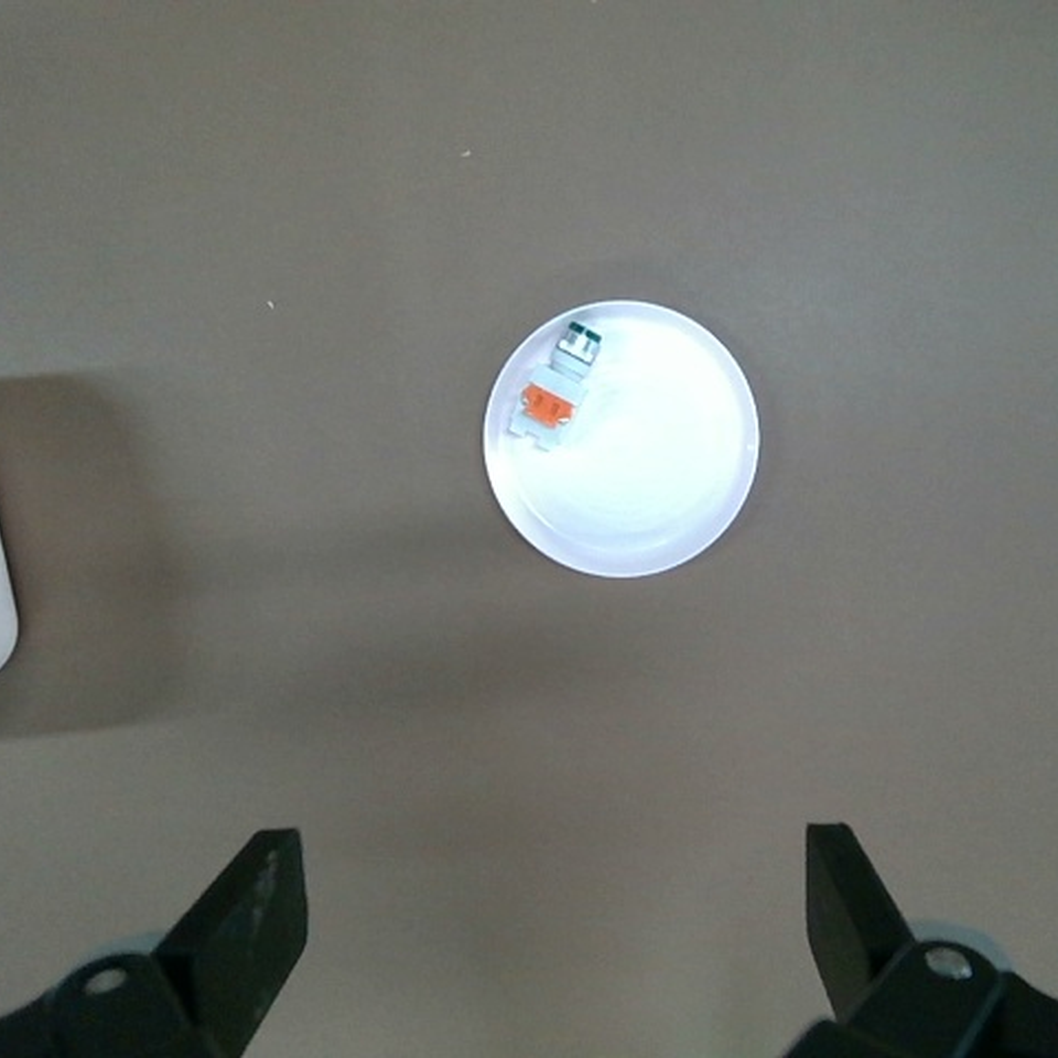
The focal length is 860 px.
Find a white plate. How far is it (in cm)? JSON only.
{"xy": [646, 479], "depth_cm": 59.0}
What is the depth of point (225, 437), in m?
0.594
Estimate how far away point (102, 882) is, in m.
0.641
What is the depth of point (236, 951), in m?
0.122
